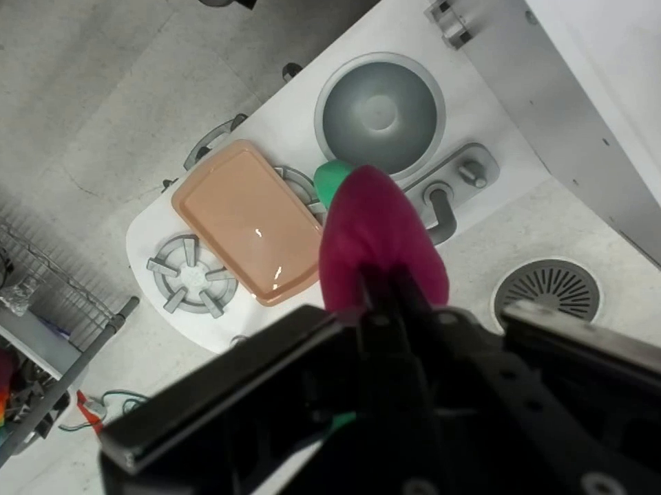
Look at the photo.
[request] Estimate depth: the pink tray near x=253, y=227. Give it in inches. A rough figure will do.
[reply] Approximately 28in.
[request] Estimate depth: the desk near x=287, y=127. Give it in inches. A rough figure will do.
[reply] Approximately 26in.
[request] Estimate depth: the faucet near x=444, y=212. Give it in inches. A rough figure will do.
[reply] Approximately 23in.
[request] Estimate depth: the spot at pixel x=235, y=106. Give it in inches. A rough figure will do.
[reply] Approximately 44in.
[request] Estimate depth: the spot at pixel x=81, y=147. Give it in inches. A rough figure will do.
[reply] Approximately 47in.
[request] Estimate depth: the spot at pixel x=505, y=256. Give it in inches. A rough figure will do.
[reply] Approximately 45in.
